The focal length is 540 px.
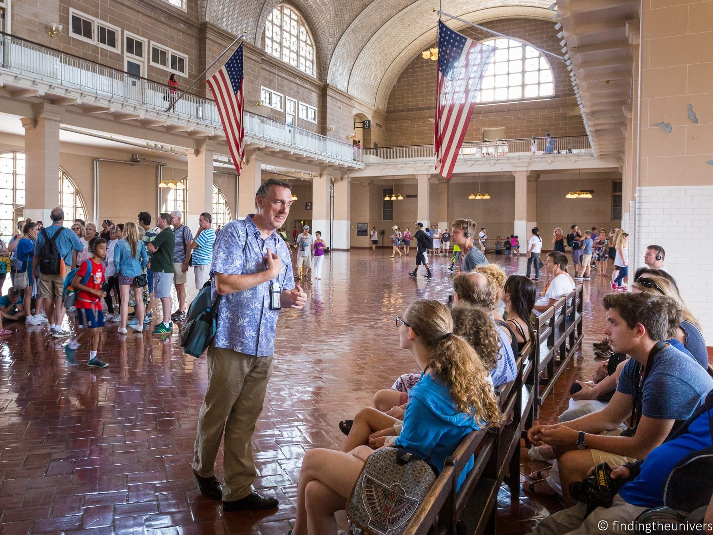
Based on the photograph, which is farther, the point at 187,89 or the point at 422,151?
the point at 422,151

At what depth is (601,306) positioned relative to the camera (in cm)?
1057

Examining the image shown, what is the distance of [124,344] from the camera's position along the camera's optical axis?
6.43 m

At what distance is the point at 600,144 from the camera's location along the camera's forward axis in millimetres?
20551

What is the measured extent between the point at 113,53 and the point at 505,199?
23.8 metres

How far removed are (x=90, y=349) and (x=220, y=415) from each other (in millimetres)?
3443

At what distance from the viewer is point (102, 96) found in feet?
48.3

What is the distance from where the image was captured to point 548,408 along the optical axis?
4.42m

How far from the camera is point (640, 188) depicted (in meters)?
6.46

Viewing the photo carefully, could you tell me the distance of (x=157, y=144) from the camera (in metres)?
20.9

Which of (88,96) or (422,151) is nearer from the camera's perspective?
(88,96)

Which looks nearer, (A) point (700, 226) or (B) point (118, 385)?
(B) point (118, 385)

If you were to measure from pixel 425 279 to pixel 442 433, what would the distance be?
13.4 metres

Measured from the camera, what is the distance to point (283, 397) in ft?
15.0

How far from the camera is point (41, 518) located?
259 centimetres

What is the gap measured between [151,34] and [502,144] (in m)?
17.6

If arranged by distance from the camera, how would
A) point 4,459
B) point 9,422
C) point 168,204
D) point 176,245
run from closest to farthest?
point 4,459 → point 9,422 → point 176,245 → point 168,204

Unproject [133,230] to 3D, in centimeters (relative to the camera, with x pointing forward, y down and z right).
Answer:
(712, -50, -299)

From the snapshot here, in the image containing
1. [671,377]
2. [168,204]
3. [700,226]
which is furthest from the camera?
[168,204]

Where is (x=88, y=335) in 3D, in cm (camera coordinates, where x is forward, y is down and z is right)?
(636, 82, -320)

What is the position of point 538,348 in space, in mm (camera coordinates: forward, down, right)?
(3678, 549, 1239)

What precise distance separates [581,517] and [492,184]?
33.4 m

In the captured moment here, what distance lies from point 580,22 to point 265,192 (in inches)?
293
